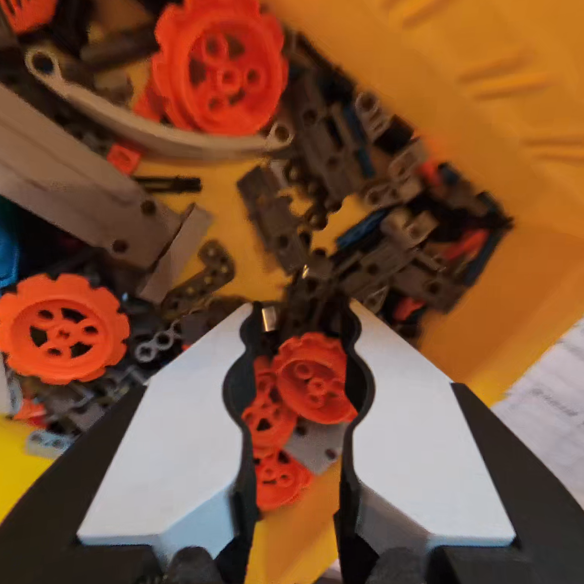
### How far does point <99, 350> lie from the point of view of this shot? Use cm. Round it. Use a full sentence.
Relative to the camera, point <99, 350> sits at a depth of 13 centimeters.

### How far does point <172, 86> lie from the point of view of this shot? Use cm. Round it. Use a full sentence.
Relative to the camera, point <172, 86> sits at a depth of 12 centimeters.

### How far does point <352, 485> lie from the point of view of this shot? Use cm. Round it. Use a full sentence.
Relative to the camera, point <352, 485> sits at a depth of 7 centimeters.

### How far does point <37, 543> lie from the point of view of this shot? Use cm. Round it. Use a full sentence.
Relative to the camera, point <37, 543> sits at a depth of 6 centimeters.

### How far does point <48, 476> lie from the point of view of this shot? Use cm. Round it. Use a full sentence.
Relative to the camera, point <48, 476> sits at a depth of 7 centimeters.

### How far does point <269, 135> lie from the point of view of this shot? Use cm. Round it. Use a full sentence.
Relative to the camera, point <269, 135> sits at a depth of 13 centimeters.

